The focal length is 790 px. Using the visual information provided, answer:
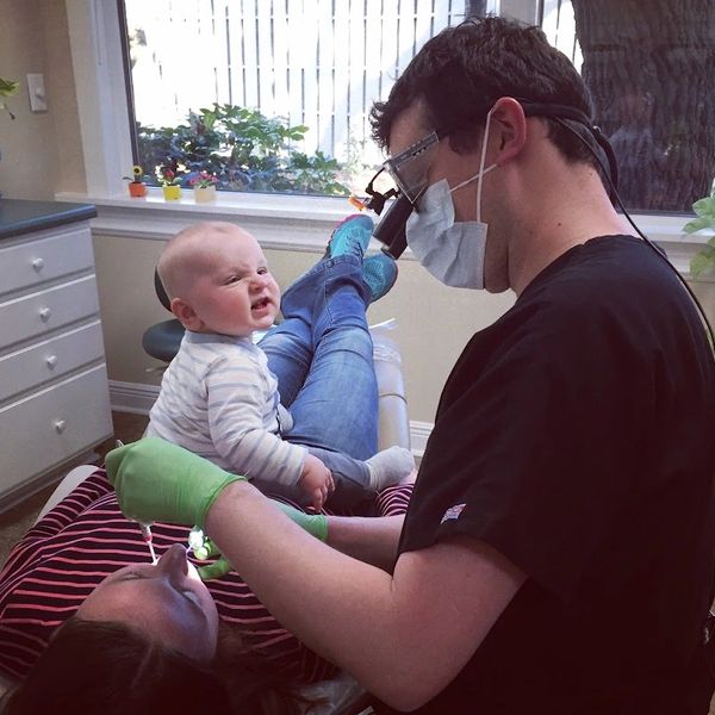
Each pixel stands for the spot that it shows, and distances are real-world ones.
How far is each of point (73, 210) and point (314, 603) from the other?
197 centimetres

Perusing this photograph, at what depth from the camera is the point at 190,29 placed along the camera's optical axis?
287 centimetres

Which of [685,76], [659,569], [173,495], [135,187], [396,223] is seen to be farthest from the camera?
[135,187]

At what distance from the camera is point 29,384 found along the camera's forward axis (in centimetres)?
237

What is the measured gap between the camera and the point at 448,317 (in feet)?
8.69

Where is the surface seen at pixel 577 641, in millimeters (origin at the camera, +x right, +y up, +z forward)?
(215, -278, 772)

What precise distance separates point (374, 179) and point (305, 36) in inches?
70.3

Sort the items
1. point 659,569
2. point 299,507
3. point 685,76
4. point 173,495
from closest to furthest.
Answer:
1. point 659,569
2. point 173,495
3. point 299,507
4. point 685,76

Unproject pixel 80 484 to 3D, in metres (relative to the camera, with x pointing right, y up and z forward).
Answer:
(-0.48, -0.22, 1.36)

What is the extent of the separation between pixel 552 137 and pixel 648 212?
1.81m

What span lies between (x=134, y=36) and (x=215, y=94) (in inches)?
15.0

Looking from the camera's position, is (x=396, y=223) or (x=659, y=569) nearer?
(x=659, y=569)

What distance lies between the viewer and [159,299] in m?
2.93

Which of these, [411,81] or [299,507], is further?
[299,507]

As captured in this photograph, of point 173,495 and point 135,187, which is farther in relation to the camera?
point 135,187

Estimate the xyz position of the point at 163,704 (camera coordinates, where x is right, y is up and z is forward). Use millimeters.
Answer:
(-183, -328, 747)

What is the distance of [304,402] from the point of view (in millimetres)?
1614

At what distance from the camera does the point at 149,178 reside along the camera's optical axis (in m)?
3.09

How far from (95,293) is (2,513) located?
745 millimetres

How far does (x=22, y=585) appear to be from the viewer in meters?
1.03

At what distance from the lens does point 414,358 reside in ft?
9.00

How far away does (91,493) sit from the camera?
133 cm

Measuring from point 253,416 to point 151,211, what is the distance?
1.82 meters
